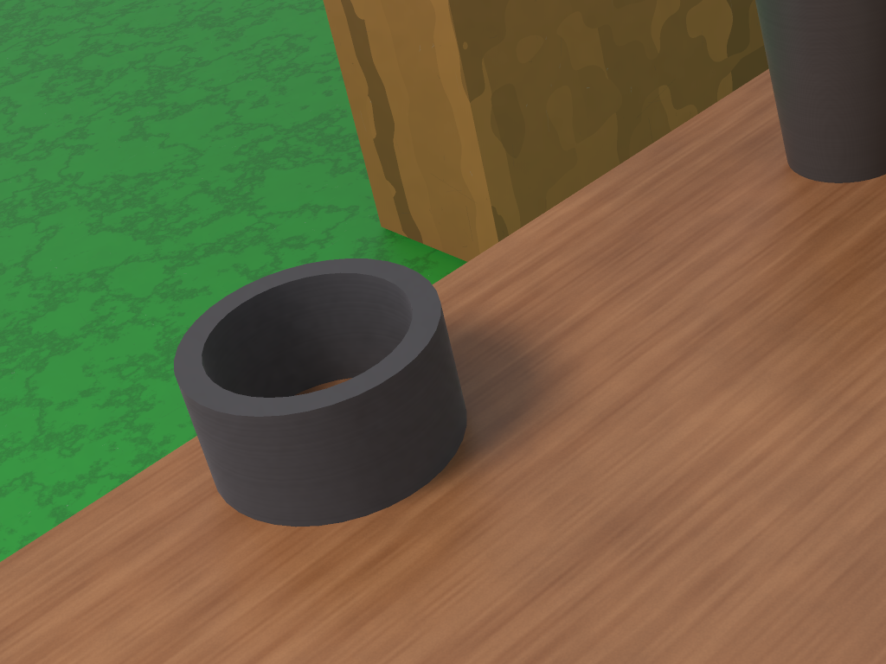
the spot at pixel (23, 616) range from camera ... 19.3 inches.
measured depth of the spot at pixel (779, 87) ... 24.0 inches.
the spot at pixel (175, 559) z-depth ... 19.7 inches.
farther-by the spot at pixel (695, 12) vs the spot at pixel (258, 615) ... 63.4 inches.
the spot at pixel (825, 69) z distance from camera ... 23.1 inches.
the spot at pixel (325, 127) z distance from camera ... 99.4 inches.
